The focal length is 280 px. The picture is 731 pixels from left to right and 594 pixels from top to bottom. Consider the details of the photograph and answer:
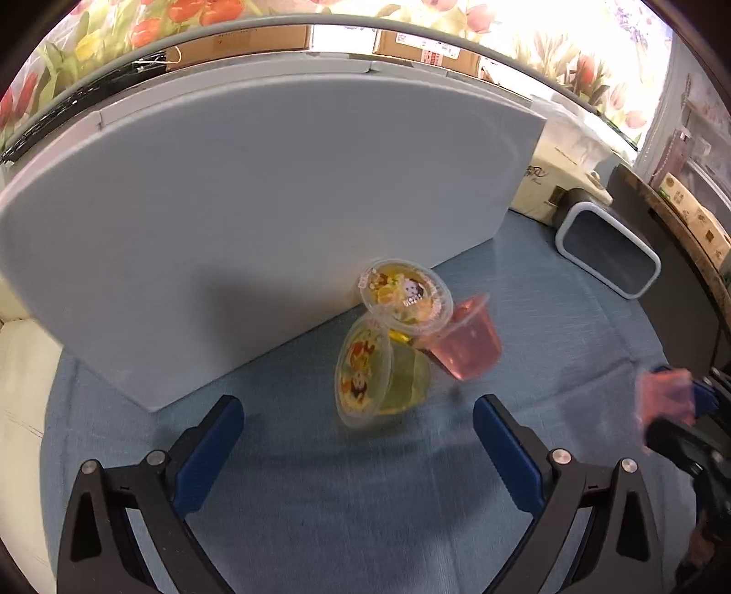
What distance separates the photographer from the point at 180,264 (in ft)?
0.229

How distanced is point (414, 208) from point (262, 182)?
0.077 meters

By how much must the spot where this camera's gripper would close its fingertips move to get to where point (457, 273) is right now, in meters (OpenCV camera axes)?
(0.069, -0.064, 0.058)

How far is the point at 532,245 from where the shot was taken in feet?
0.758

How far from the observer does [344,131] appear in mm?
71

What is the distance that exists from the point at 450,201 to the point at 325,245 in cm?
7.8

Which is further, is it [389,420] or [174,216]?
[389,420]

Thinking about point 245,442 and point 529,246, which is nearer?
point 245,442

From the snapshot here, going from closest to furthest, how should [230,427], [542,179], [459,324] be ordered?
[230,427], [459,324], [542,179]

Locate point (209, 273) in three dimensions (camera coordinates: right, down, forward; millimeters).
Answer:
(-48, -13, 80)

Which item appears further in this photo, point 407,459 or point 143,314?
point 407,459

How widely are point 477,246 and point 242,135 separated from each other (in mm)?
204

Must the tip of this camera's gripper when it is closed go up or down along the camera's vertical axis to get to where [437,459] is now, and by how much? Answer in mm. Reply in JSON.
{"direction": "down", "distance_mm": 31}

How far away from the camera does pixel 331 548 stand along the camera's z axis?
8.5 centimetres

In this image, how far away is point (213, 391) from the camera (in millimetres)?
120

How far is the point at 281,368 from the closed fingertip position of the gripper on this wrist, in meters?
0.040

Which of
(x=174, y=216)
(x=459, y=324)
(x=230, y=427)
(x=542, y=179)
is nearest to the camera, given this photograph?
(x=174, y=216)

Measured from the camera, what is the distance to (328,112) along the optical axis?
0.063 metres

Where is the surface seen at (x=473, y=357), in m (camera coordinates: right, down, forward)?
(0.055, 0.020, 0.128)

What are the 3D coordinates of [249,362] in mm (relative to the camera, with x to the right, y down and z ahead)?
(-56, 23, 132)

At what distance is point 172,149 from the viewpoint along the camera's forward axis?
0.148 feet

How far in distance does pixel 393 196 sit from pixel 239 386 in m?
0.111

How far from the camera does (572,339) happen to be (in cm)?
16.8

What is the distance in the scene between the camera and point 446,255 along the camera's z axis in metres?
0.185

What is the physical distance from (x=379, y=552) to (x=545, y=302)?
0.202m

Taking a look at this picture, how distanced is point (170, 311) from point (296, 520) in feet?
0.310

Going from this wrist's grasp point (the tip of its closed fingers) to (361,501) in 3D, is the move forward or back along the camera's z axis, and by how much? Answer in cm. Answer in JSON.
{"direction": "back", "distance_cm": 3.1}
